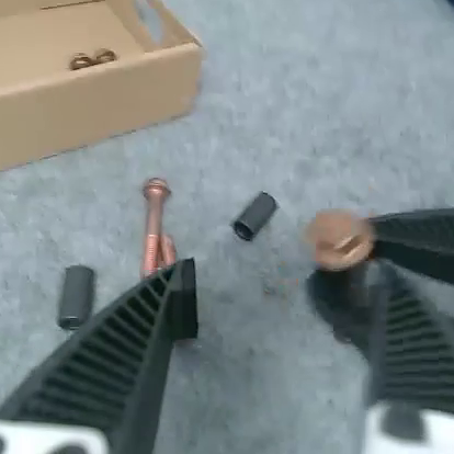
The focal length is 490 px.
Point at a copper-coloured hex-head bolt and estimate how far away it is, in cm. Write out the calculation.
Location: (339, 237)
Edge pixels: (306, 240), (373, 240)
Span in the image = 373 - 306 = 67 px
Actual span ≈ 2.0 cm
Distance from the camera = focal length × actual span / span in the image = 490 × 2.0 / 67 = 14.6 cm
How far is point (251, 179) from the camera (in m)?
0.383
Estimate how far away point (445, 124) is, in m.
0.459
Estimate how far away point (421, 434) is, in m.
0.072
